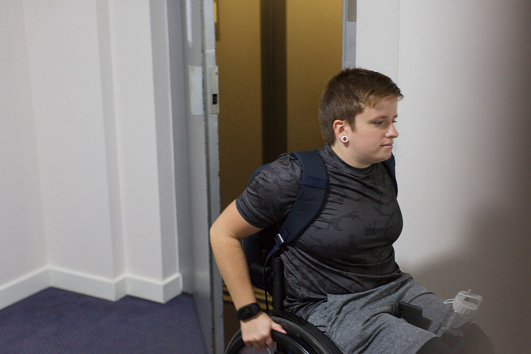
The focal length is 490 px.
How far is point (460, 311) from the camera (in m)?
1.21
